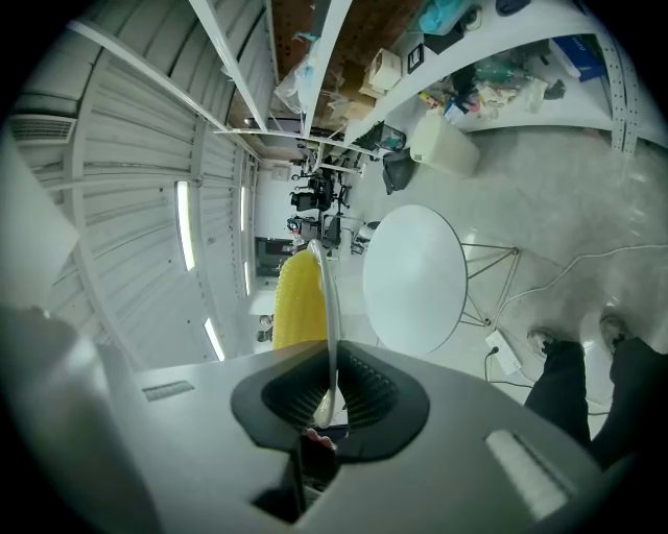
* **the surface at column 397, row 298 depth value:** 50.2 centimeters.
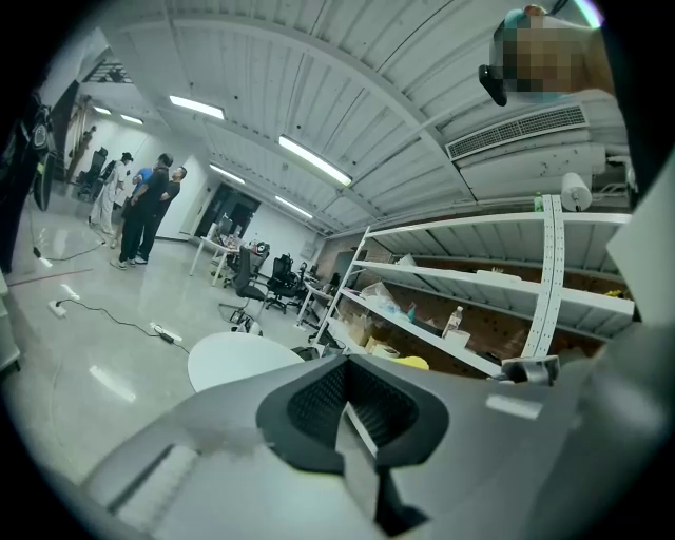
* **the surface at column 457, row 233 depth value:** 110.4 centimeters.
